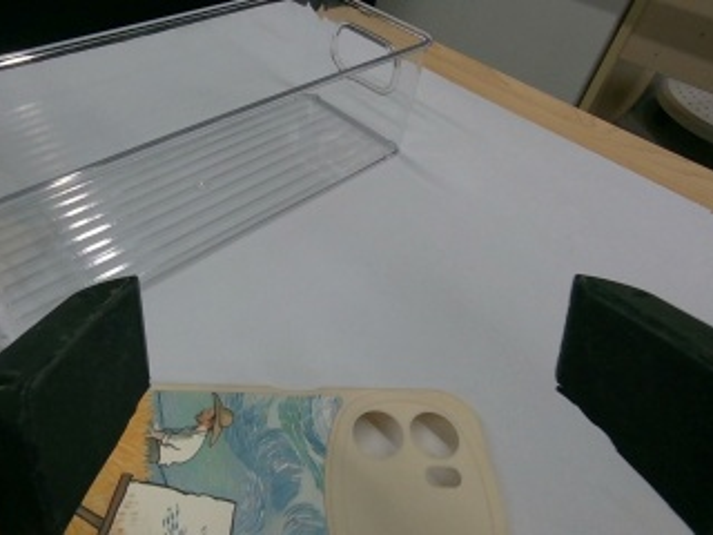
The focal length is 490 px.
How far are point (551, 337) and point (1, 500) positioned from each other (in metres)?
0.22

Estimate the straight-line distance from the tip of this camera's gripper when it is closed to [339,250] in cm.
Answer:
14.2

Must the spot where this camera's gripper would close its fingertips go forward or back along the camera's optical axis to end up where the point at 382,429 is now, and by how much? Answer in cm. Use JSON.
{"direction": "forward", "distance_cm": 7.1}

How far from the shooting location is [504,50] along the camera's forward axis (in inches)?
55.08

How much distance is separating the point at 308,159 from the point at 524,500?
212 mm

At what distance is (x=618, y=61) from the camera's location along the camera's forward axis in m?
1.27

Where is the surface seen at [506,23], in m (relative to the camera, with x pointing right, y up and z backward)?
(0.406, 0.666, -1.357)

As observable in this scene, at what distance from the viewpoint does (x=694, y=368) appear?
0.07 metres

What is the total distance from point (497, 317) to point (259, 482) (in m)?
0.14

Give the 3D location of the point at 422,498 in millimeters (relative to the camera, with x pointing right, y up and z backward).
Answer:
(22, -78, -166)

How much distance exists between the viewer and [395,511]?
161mm

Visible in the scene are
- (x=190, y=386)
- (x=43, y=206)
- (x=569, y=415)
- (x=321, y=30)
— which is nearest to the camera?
(x=190, y=386)

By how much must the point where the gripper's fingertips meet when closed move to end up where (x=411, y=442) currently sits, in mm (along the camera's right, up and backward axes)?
(21, -57, -67)

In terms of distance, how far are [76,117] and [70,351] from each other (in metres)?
0.30

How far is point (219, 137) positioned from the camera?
0.993ft

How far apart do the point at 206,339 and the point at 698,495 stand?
0.17 metres

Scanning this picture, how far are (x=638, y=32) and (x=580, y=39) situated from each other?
4.78 inches

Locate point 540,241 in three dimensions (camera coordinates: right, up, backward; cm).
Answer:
(10.2, 1.4, -28.1)

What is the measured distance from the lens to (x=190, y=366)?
0.20m

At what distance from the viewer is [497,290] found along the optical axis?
0.25 m

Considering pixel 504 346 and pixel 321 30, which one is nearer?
pixel 504 346

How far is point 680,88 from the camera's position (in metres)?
1.64

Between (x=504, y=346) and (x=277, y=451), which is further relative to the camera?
(x=504, y=346)

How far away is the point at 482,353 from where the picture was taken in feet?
0.73

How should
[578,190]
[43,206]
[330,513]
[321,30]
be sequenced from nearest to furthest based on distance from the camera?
1. [330,513]
2. [43,206]
3. [578,190]
4. [321,30]

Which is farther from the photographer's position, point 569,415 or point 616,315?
point 569,415

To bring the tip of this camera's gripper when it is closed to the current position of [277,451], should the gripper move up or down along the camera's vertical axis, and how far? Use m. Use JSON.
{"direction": "down", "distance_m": 0.058}
